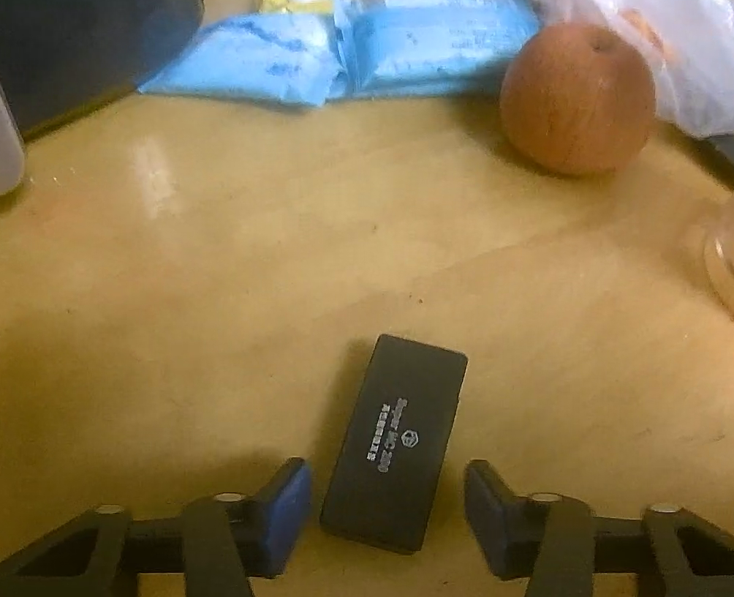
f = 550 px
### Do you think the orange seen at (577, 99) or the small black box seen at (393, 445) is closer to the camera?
small black box

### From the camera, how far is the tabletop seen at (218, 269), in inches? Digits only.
8.7

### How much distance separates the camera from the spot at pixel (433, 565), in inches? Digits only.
6.0

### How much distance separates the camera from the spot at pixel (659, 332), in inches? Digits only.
8.0

